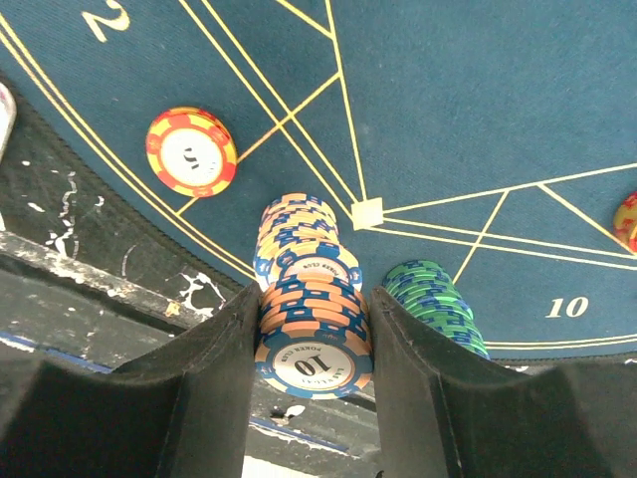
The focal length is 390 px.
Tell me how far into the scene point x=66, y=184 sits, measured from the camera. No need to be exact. 0.20 m
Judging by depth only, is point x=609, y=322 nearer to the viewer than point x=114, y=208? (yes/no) no
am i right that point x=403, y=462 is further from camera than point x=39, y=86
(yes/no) no
